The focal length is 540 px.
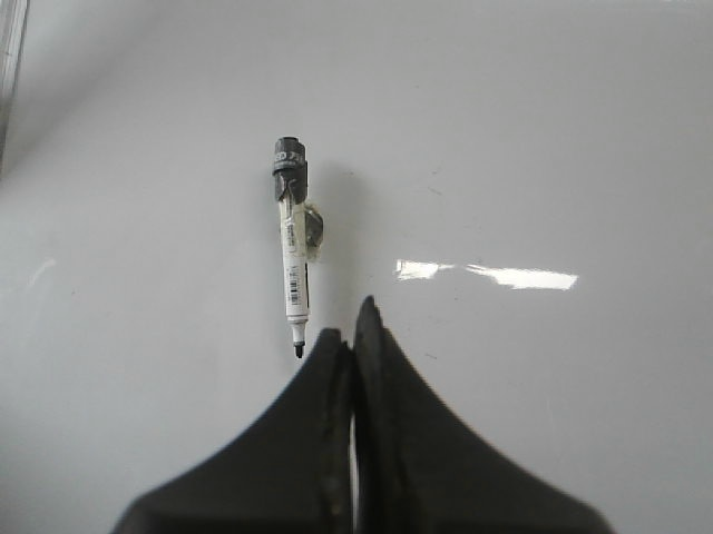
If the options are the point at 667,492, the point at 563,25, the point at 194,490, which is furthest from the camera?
the point at 563,25

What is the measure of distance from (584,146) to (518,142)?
43mm

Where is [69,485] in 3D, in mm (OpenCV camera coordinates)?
(-177, 150, 339)

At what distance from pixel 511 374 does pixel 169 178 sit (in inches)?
10.11

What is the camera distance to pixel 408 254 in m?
0.358

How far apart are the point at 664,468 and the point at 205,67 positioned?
39.3 centimetres

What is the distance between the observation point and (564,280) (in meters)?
0.354

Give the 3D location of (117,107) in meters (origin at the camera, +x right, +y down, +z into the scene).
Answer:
(-0.163, -0.092, 0.373)

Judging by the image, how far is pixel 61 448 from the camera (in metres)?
0.342

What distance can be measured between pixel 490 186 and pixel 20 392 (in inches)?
12.94

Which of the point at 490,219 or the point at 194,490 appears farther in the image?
the point at 490,219

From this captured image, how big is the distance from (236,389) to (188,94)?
0.657 feet

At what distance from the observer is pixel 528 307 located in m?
0.352

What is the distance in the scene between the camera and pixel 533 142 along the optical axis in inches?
14.45

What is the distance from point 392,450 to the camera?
7.5cm

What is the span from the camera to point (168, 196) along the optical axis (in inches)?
14.34

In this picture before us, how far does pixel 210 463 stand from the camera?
0.066 m

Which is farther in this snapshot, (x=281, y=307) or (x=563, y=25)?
(x=563, y=25)

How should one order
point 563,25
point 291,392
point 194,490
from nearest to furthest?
point 194,490
point 291,392
point 563,25

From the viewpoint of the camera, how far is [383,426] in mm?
81

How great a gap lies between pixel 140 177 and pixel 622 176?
31.9 centimetres

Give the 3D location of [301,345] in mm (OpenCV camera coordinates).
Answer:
(-35, 64, 340)
